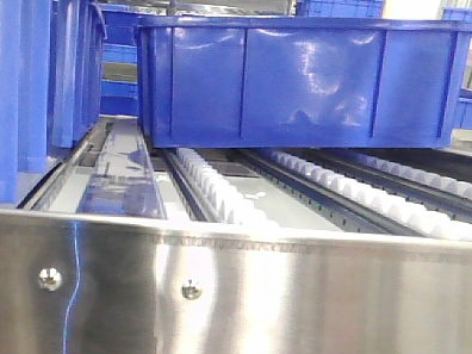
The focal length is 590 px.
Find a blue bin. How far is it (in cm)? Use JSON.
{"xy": [310, 81], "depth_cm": 85.5}
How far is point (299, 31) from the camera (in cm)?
81.6
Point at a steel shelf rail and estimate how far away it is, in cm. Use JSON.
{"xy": [154, 310], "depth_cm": 24.3}
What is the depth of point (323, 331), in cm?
24.8
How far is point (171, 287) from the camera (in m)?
0.24
